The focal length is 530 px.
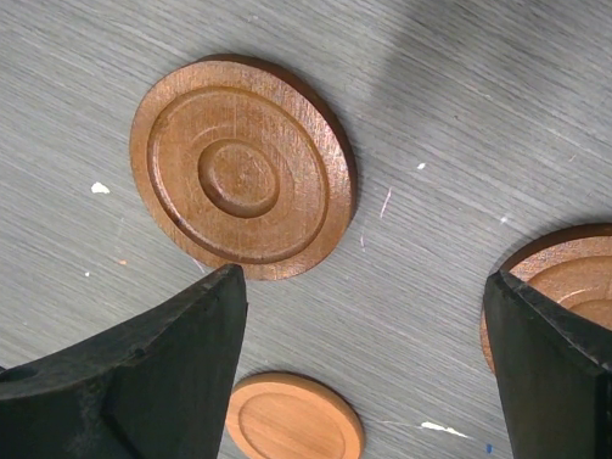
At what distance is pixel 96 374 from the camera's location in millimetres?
79

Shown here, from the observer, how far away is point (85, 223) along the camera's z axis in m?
0.308

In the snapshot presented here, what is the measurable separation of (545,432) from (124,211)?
9.81 inches

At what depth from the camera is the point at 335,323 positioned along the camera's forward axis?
28.7 cm

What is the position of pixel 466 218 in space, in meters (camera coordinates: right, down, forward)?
(0.073, -0.005, 0.231)

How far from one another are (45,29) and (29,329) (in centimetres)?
20.7

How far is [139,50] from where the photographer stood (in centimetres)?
24.3

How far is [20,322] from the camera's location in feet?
1.223

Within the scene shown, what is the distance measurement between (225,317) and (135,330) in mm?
33

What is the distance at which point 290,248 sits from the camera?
25.8 cm

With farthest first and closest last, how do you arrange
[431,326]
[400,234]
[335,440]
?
1. [335,440]
2. [431,326]
3. [400,234]

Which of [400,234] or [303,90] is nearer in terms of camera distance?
[303,90]

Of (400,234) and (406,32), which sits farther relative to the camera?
(400,234)

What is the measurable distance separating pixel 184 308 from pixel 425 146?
0.467 ft

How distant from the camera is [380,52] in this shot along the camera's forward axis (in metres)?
0.208

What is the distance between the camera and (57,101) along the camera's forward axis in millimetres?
272

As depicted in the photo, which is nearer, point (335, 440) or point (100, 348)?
point (100, 348)

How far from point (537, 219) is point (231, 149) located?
0.460ft

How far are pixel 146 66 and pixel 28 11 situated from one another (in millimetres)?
59

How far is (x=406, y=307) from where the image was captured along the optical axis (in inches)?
10.49

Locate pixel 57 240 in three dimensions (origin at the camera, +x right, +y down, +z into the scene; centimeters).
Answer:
(-14.0, 0.6, 32.2)

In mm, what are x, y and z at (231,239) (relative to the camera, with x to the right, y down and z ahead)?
(-36, 5, 269)

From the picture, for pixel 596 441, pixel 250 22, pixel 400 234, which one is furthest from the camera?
pixel 400 234
